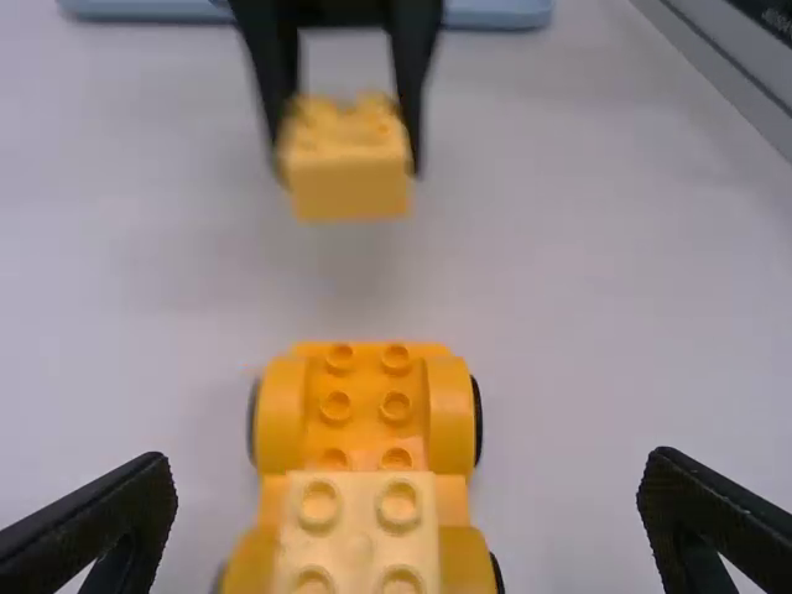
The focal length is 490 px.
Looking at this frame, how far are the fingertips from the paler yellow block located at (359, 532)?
1.5 cm
